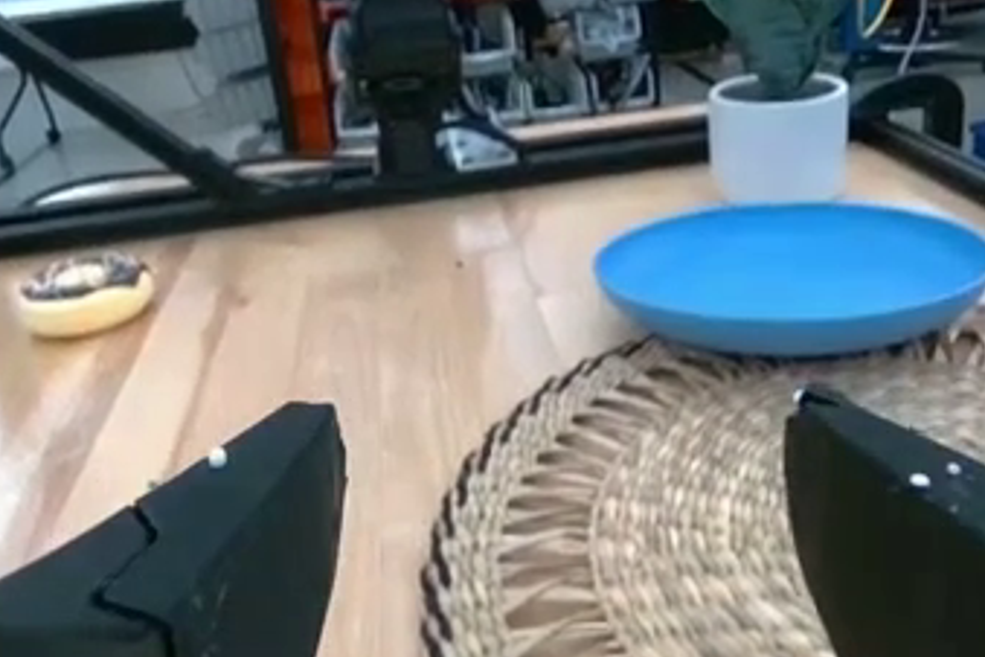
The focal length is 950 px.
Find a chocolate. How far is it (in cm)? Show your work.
Position in the image: (71, 277)
Edge pixels: (20, 286), (144, 267)
Apparent span = √((144 - 20)² + (286 - 267)²) = 125 px
Actual span ≈ 7.7 cm
Distance = focal length × actual span / apparent span = 950 × 7.7 / 125 = 58.5 cm
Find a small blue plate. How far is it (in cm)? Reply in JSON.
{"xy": [742, 277], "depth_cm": 52.5}
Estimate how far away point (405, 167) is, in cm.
75.8
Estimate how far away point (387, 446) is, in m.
0.43
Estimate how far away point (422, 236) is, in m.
0.68
